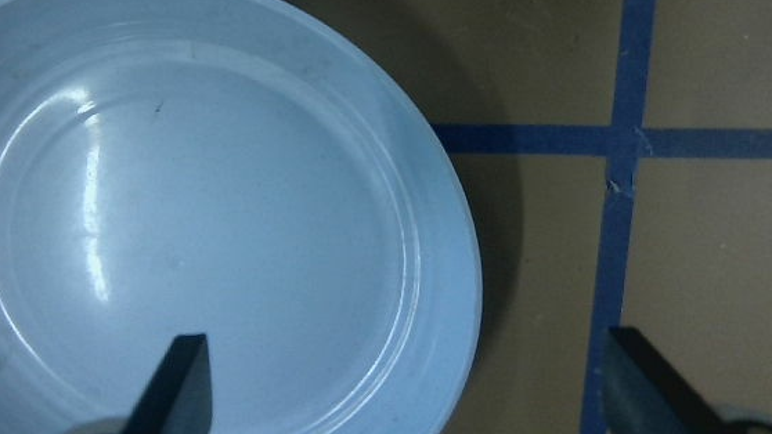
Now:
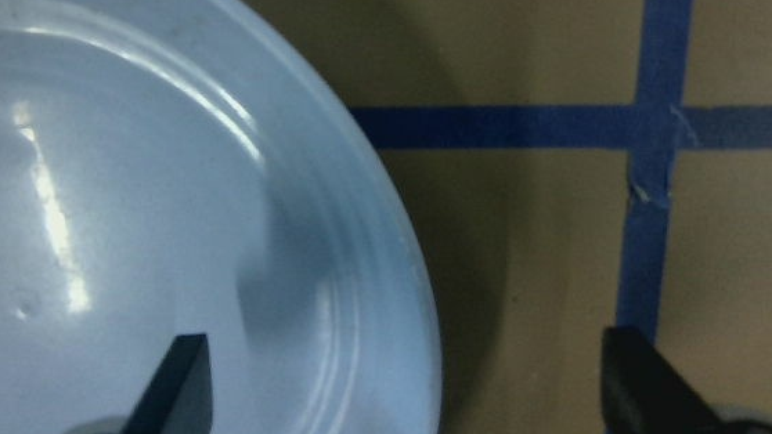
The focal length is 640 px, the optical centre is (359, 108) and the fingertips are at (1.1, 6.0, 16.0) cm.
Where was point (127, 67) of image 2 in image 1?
[269, 92]
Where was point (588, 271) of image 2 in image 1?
[578, 241]
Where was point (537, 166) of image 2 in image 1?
[544, 166]
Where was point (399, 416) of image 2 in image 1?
[448, 337]
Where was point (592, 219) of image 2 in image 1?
[581, 204]
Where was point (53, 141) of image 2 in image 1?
[211, 142]
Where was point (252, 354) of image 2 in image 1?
[340, 295]
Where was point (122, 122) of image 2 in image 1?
[262, 130]
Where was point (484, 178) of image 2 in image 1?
[508, 174]
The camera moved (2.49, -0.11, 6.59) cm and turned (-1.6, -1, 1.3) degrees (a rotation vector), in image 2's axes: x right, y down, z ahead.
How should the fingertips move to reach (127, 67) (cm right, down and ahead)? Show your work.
In image 1: (269, 92)
Lens distortion: small
Corrected for the turn = (269, 92) rotated by (1.6, 1, -1.3) degrees = (280, 76)
Shift in x = 280 − 127 = 153 px
Pixels from centre = 280 − 359 = -79 px
Depth = (focal length × move right − pixels from centre × move ahead) ÷ shift = (640 × 2.49 − (-79) × 6.59) ÷ 153 = (1593.6 − (-520.61)) ÷ 153 = 2114.21 ÷ 153 = 13.8 cm
Right of the camera = (x − centre x) × depth ÷ focal length = (127 − 359) × 13.8 ÷ 640 = -5.0 cm
Down from the camera = (y − centre y) × depth ÷ focal length = (67 − 108) × 13.8 ÷ 640 = -0.9 cm
Offset = (right, down, depth) − fingertips = (-5.0, -0.9, 13.8) − (1.1, 6.0, 16.0) = (-6.1, -6.9, -2.2) cm
Between the fingers? no
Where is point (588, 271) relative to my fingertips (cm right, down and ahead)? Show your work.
In image 1: (578, 241)
Lens distortion: small
Corrected for the turn = (578, 241) rotated by (1.6, 1, -1.3) degrees = (592, 218)
Shift in y = 218 − 271 = -53 px
Pixels from centre = 218 − 108 = 110 px
Depth = (focal length × move down − pixels from centre × move ahead) ÷ shift = (640 × (-0.11) − 110 × 6.59) ÷ (-53) = (-70.4 − 724.9) ÷ (-53) = -795.3 ÷ (-53) = 15.0 cm
Right of the camera = (x − centre x) × depth ÷ focal length = (588 − 359) × 15.0 ÷ 640 = 5.4 cm
Down from the camera = (y − centre y) × depth ÷ focal length = (271 − 108) × 15.0 ÷ 640 = 3.8 cm
Offset = (right, down, depth) − fingertips = (5.4, 3.8, 15.0) − (1.1, 6.0, 16.0) = (4.3, -2.2, -1.0) cm
Between the fingers? no
